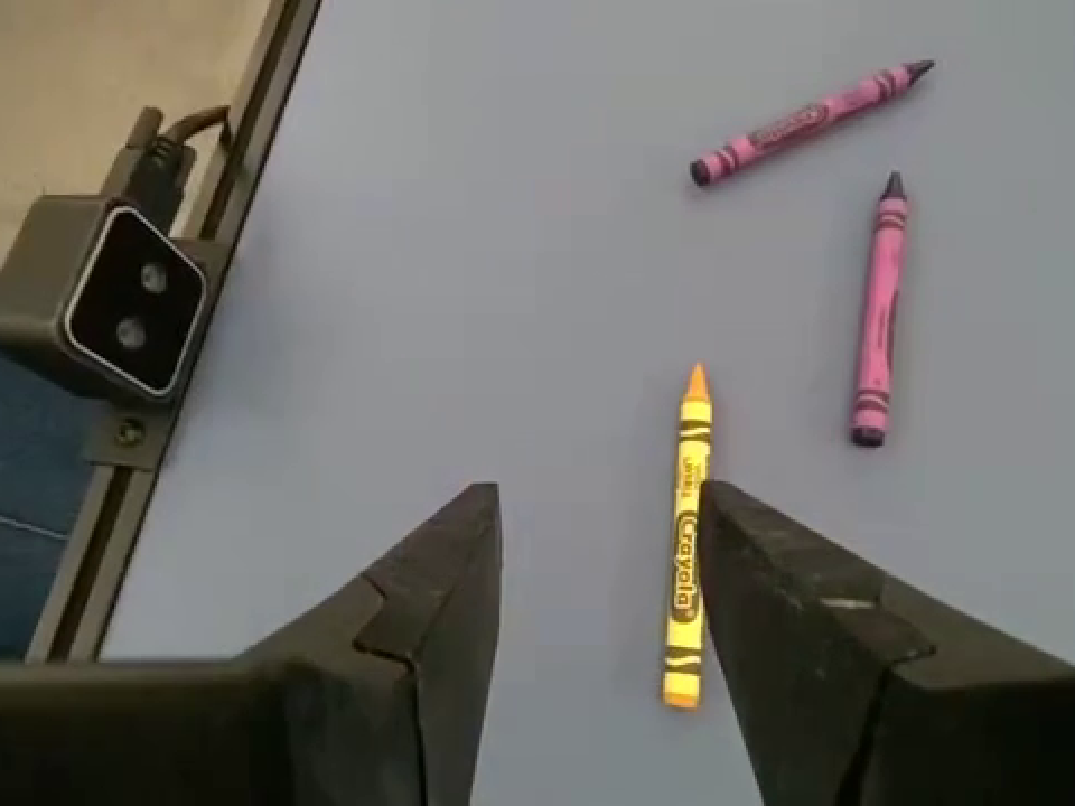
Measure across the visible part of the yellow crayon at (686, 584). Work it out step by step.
Physical span ≈ 9.2 cm
Endpoints: (680, 706), (699, 366)
Apparent span = √((699 − 680)² + (706 − 366)²) = 341 px
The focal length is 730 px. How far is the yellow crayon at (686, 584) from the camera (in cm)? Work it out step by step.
Depth = focal length × physical span ÷ apparent span = 730 × 9.2 ÷ 341 = 19.7 cm
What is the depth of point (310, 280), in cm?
24.3
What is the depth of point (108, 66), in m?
1.250
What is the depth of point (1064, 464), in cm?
19.9
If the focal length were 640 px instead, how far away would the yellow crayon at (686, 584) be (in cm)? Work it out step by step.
Depth = focal length × physical span ÷ apparent span = 640 × 9.2 ÷ 341 = 17.3 cm
